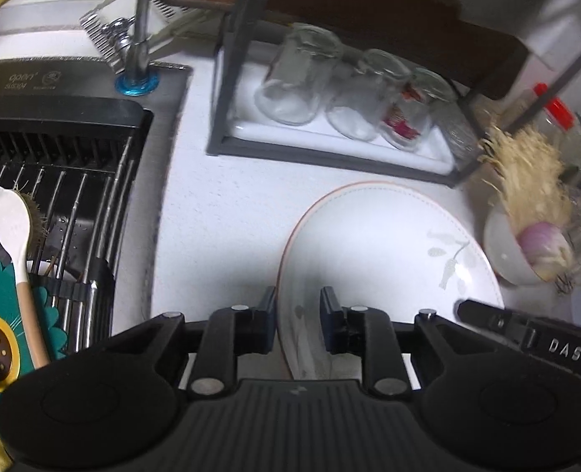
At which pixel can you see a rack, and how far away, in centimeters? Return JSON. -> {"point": [234, 85], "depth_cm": 18}
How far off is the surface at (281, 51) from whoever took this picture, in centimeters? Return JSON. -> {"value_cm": 24}
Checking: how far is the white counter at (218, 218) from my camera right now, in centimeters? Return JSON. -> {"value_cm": 22}
